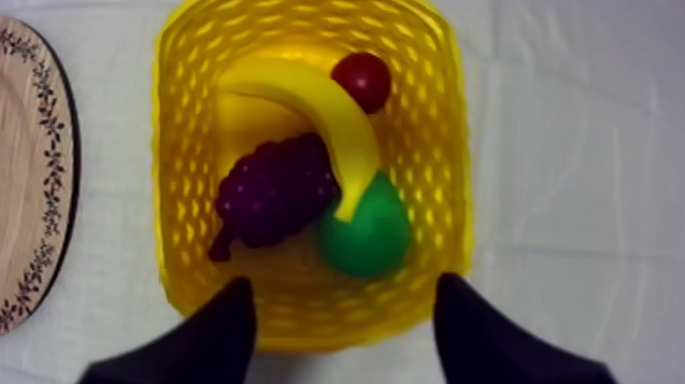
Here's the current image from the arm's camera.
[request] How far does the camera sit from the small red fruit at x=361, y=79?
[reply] Somewhere near 0.301 m.
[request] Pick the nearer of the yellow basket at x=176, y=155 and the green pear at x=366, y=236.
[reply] the yellow basket
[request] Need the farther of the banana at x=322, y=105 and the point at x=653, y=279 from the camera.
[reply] The point at x=653, y=279 is the more distant one.
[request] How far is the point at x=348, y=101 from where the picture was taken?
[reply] Depth: 0.268 m.
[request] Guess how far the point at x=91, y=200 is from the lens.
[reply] Somewhere near 0.294 m.
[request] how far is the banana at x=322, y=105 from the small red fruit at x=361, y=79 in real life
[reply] They're about 0.051 m apart.
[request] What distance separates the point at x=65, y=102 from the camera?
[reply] Around 0.278 m.
